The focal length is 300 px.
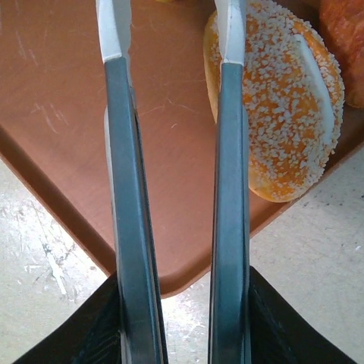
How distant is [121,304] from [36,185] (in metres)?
0.15

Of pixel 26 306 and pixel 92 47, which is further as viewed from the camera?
pixel 26 306

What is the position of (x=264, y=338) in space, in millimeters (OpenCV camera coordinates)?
(19, 36, 67)

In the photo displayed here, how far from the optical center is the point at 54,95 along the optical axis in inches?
7.55

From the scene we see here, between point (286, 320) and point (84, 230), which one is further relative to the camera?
point (84, 230)

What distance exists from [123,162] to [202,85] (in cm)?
11.9

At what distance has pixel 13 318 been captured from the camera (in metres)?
0.22

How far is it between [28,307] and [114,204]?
18.4 cm

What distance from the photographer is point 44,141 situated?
0.20 meters

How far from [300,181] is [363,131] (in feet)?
0.21

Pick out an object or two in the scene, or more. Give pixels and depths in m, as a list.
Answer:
- tray [51,91]: 0.192 m
- seeded roll [279,113]: 0.135 m

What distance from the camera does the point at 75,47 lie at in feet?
0.61

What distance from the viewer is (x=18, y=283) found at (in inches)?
8.40

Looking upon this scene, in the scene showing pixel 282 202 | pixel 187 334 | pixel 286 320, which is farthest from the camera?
pixel 187 334

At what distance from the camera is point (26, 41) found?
189 mm

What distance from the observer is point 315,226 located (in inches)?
7.70

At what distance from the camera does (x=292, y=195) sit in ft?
0.53

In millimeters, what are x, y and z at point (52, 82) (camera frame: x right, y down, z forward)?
(-84, -64, 191)
